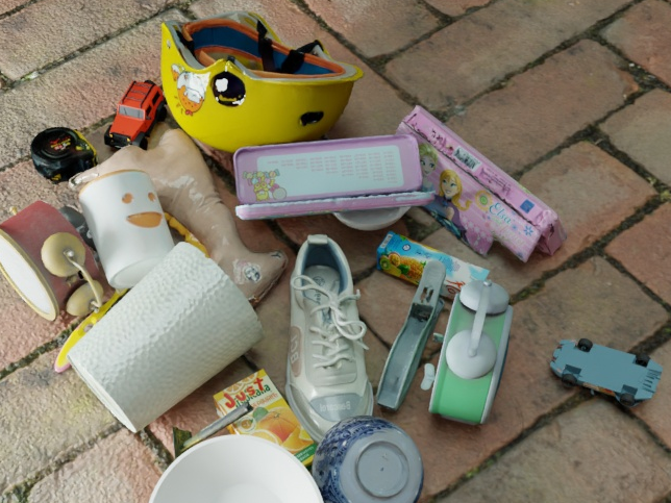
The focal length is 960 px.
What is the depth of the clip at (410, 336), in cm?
100.1
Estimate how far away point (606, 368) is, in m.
0.974
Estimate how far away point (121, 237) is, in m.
0.995
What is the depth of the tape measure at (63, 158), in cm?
116.8
